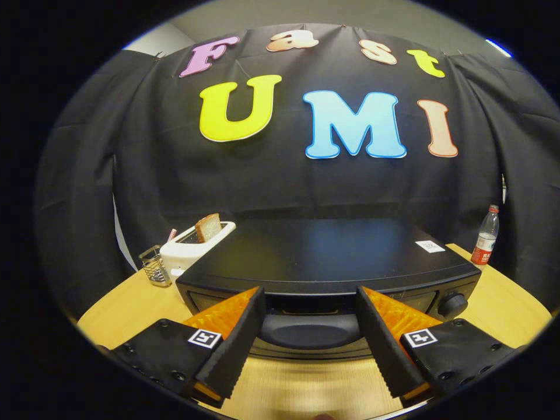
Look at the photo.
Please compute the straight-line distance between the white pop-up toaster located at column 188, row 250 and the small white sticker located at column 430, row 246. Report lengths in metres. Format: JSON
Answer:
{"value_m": 0.37}
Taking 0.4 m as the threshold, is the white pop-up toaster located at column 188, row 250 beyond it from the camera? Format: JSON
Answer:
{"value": false}
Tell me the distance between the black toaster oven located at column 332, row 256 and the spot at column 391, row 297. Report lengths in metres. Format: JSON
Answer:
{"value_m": 0.08}
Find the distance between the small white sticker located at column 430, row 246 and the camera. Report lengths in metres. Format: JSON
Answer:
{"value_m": 0.18}
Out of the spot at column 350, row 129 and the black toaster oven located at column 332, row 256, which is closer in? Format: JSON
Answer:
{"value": "black toaster oven located at column 332, row 256"}
